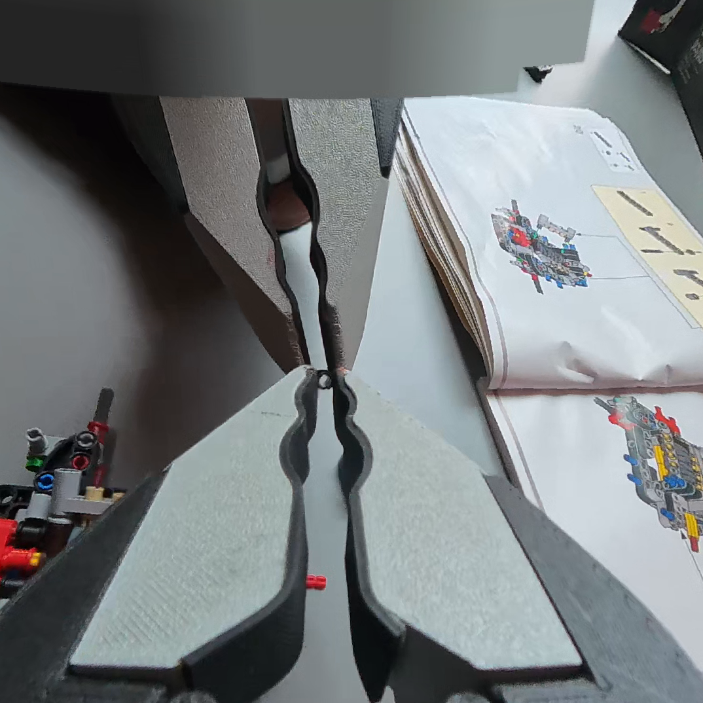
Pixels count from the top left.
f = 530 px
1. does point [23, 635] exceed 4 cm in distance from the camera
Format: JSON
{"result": true}
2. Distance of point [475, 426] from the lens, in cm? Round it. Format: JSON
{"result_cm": 24}
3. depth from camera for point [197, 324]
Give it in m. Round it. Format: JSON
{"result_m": 0.24}
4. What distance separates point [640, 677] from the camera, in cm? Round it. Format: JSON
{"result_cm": 6}
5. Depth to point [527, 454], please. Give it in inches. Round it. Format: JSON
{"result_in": 9}
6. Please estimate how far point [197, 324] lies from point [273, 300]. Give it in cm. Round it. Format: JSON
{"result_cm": 10}
